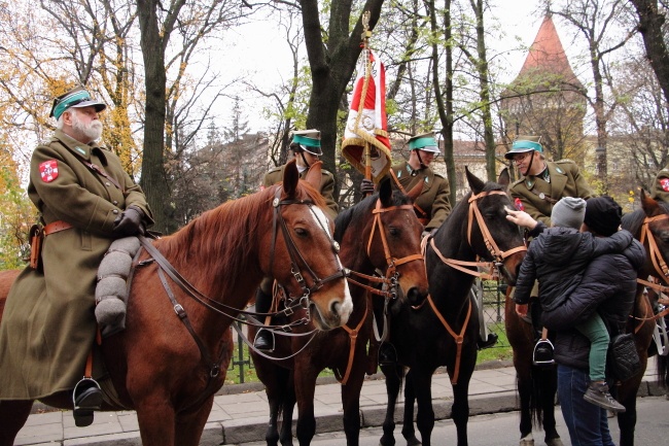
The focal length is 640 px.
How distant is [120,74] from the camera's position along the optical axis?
2533cm

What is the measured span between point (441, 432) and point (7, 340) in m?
5.45

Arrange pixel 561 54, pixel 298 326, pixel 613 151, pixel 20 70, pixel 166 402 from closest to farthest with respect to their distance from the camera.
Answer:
pixel 166 402, pixel 298 326, pixel 20 70, pixel 561 54, pixel 613 151

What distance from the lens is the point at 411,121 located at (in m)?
24.5

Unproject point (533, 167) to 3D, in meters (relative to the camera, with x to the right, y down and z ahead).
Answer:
(2.38, -0.67, 7.61)

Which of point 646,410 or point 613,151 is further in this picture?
point 613,151

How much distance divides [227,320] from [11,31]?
24060 mm

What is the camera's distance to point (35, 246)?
445 centimetres

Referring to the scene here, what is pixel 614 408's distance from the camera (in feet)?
13.8

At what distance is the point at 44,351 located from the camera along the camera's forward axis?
161 inches

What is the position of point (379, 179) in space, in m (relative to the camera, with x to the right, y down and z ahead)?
(0.54, -0.53, 7.73)

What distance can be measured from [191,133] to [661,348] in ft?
90.9

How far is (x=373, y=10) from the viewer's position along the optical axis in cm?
1172

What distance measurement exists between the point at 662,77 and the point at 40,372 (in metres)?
12.3

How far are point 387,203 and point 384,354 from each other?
1723 mm

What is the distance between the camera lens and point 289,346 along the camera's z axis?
633cm

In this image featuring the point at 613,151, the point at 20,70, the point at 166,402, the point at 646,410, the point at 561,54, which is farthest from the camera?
the point at 613,151

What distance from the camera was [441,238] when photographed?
648 cm

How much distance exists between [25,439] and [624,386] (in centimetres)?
656

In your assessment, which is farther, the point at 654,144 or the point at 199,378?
the point at 654,144

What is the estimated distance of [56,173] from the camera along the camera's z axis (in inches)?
167

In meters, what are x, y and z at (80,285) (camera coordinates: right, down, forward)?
(-1.63, 0.40, 4.08)
